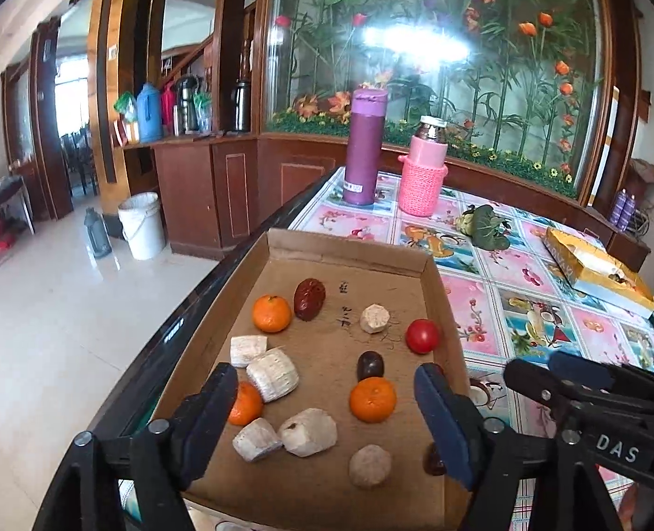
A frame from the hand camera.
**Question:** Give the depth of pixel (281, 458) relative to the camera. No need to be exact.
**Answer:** Approx. 16 centimeters.

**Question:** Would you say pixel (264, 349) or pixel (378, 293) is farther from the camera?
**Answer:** Pixel (378, 293).

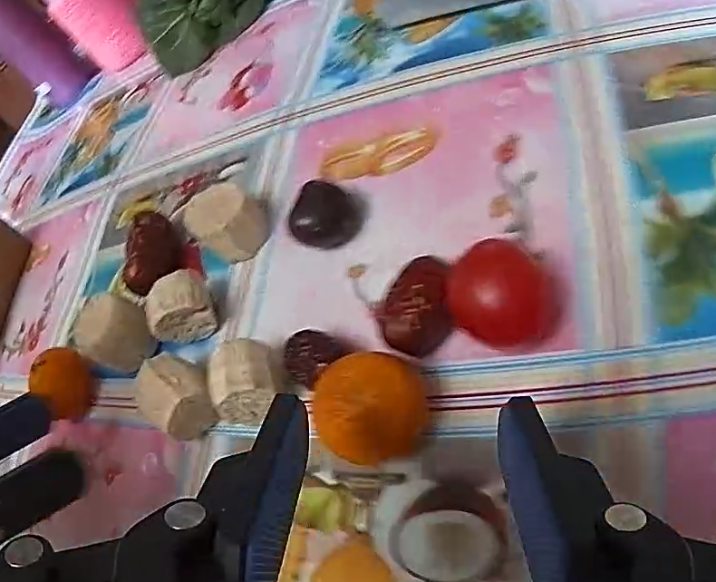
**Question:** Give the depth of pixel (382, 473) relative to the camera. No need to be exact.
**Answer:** Approx. 16 centimeters.

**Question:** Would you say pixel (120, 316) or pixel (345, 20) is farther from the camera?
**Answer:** Pixel (345, 20).

